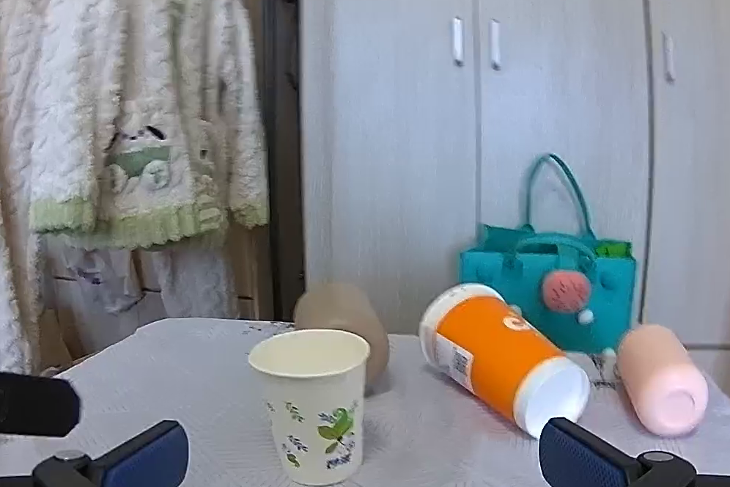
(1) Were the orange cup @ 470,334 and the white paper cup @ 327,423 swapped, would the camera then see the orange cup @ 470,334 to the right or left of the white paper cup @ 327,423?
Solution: left
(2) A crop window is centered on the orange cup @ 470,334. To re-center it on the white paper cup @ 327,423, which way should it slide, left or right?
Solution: left
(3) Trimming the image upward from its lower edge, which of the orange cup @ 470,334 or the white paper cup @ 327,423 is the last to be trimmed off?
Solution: the orange cup
